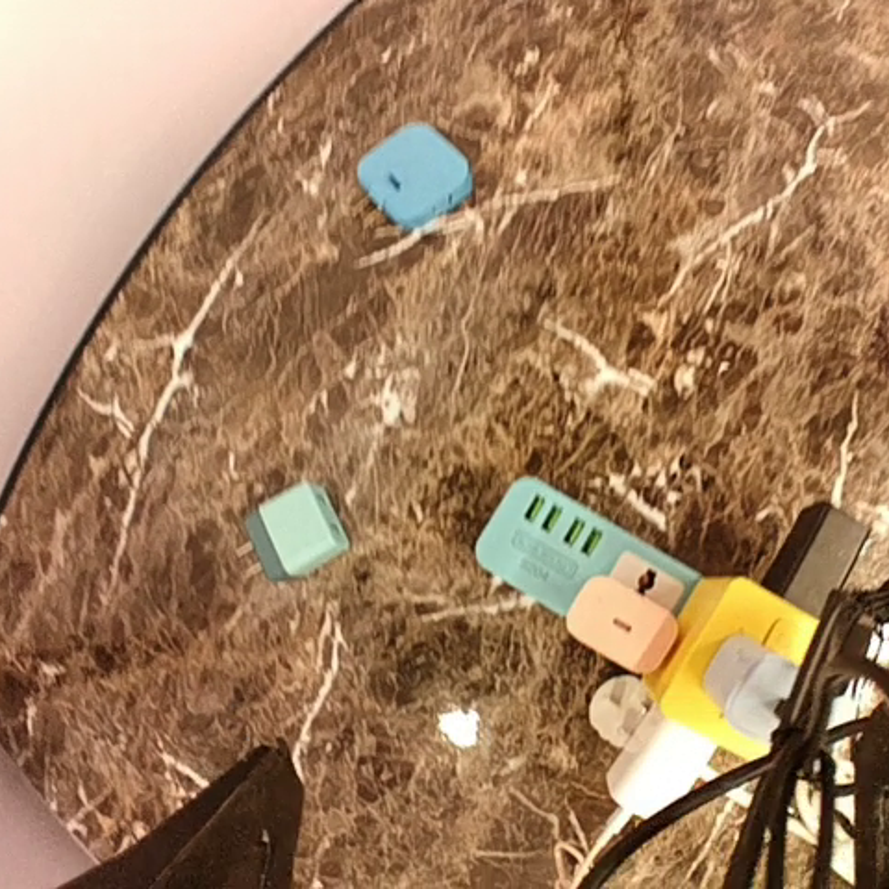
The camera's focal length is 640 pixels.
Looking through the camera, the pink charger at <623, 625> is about 24.3 cm away.
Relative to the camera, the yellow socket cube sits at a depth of 22.3 cm.
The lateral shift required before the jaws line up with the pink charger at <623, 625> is 3.3 cm to the right.
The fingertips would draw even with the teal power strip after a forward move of 18.9 cm.
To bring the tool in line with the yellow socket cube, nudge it right.
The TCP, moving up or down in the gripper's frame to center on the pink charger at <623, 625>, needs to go 7.6 cm down.
